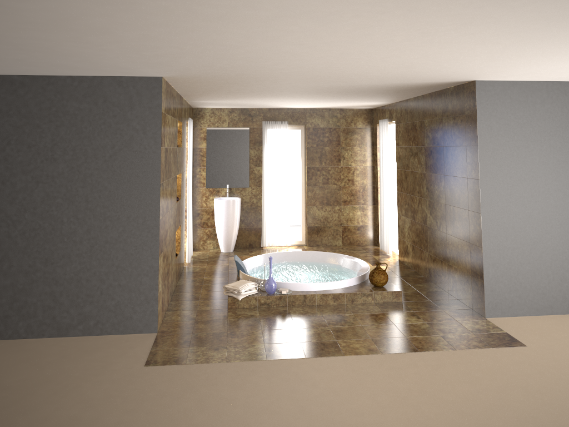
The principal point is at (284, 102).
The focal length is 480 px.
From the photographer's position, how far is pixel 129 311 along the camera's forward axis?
463cm

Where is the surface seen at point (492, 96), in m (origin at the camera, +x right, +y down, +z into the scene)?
(2.26, -0.07, 5.24)

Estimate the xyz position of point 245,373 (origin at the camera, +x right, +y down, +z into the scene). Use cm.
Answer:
(-31, 214, 380)

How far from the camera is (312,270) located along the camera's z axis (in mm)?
6659

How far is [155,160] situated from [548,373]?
3842mm

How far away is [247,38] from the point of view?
10.4ft

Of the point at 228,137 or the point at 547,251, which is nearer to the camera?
the point at 547,251

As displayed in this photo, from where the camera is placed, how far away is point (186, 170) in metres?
8.34

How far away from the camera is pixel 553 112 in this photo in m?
5.30

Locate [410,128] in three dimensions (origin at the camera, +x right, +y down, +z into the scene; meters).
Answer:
(1.87, 0.37, 7.12)

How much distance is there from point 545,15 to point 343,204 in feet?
21.6

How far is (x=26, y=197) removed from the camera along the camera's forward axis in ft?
15.2

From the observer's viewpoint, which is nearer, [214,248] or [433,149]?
[433,149]

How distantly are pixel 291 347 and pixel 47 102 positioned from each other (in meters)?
3.27

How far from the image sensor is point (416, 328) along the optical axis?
4714mm

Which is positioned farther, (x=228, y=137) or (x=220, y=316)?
(x=228, y=137)

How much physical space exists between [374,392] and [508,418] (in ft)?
2.91

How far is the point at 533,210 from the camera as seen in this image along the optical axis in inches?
204

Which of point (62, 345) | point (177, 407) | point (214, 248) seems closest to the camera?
point (177, 407)

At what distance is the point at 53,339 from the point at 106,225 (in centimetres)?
112

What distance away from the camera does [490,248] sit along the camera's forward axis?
5078 mm

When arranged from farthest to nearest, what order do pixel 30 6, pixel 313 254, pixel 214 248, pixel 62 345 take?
pixel 214 248 > pixel 313 254 > pixel 62 345 > pixel 30 6

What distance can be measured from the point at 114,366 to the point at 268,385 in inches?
51.9
